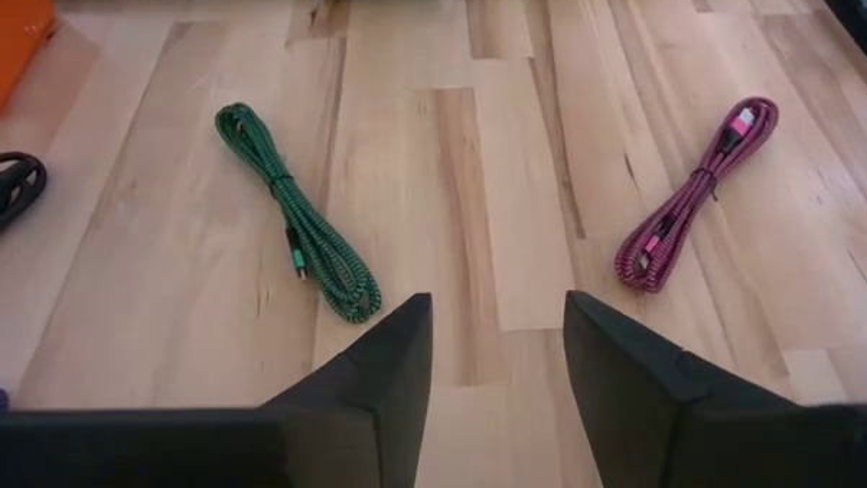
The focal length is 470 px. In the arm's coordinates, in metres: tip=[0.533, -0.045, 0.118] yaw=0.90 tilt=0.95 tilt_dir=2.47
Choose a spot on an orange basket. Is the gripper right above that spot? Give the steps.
Orange basket: pixel (26, 9)
Going straight down, the gripper lands at: (482, 422)
Gap right in the picture ≈ -0.325 m
Gap up in the picture ≈ 0.277 m
Picture right, in the arm's axes = (cos(yaw), sin(yaw)) = (cos(0.90), sin(0.90)) = (0.622, 0.783)
Picture up, in the arm's axes = (-sin(yaw), cos(yaw)) = (-0.783, 0.622)
Move = gap right × picture right + gap up × picture up = -0.325 × (0.622, 0.783) + 0.277 × (-0.783, 0.622) = (-0.419, -0.082) m
New position = tip + move = (0.533, -0.045) + (-0.419, -0.082) = (0.114, -0.127) m
Length of the move = √((-0.419)² + (-0.082)²) = 0.427 m
Lined up (within 0.02 m)? 0.427 ≥ 0.02, so no
